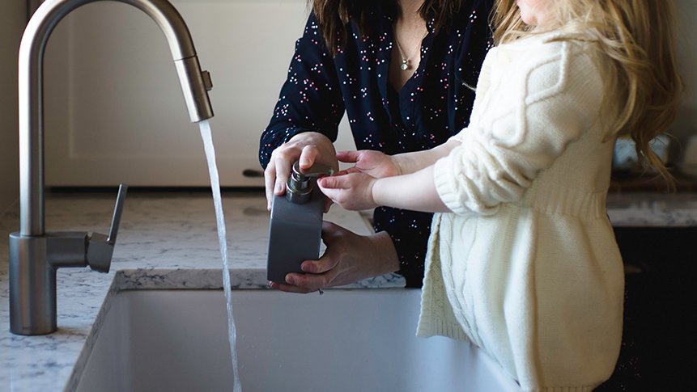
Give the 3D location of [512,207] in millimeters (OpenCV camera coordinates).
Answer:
(179, 12, 917)

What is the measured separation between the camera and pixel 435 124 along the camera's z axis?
3.96ft

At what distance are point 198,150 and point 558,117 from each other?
115 cm

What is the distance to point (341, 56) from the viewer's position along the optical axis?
1.26 metres

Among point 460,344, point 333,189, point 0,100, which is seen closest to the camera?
point 333,189

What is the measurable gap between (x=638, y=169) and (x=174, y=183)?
109cm

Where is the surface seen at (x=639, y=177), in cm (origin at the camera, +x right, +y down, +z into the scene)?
(70, -4, 204)

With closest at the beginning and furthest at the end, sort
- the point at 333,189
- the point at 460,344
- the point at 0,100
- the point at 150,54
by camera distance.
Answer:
the point at 333,189 < the point at 460,344 < the point at 0,100 < the point at 150,54

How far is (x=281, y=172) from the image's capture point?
1.05 m

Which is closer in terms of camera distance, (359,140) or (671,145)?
(359,140)

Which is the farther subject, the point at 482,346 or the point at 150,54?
the point at 150,54

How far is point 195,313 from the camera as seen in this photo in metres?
1.25

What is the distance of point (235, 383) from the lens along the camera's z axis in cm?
111

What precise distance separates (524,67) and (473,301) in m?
0.28

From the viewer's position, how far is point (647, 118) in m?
0.93

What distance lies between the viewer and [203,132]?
93 centimetres

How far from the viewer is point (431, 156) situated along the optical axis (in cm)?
108

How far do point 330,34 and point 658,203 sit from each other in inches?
42.1

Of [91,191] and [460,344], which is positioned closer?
[460,344]

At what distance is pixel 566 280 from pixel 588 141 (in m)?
0.15

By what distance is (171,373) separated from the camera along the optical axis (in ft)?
4.10

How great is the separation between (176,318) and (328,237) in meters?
0.27

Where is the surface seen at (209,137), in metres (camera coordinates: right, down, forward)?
(-0.15, -0.06, 0.92)
